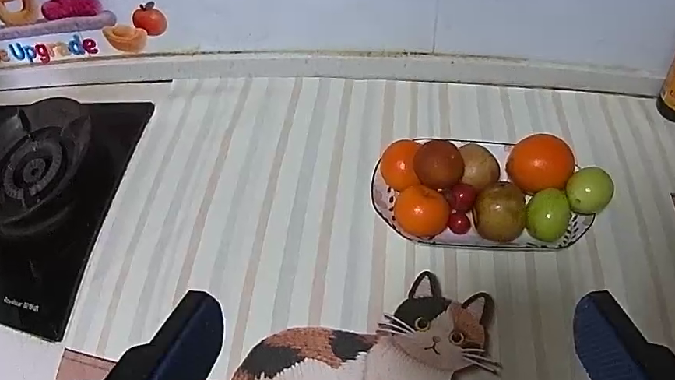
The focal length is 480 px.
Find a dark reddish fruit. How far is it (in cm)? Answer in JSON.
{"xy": [438, 163], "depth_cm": 50.5}
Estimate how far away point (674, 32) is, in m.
0.642
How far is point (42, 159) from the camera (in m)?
0.579
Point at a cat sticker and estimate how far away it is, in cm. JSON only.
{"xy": [369, 368], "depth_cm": 44.7}
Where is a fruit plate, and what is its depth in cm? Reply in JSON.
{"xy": [575, 231], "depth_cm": 52.9}
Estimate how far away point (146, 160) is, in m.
0.613
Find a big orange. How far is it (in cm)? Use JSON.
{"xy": [539, 163], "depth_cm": 53.3}
